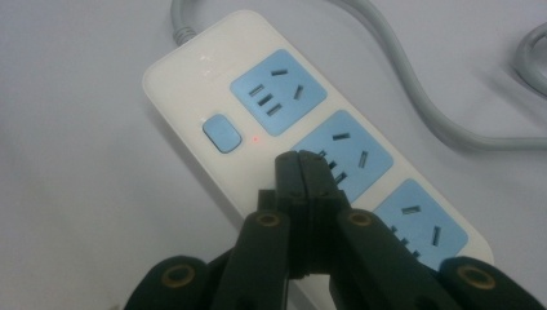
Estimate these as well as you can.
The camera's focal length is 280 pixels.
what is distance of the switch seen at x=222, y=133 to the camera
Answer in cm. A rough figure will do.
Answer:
The depth is 12 centimetres.
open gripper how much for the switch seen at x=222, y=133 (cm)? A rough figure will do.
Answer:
Somewhere near 1 centimetre.
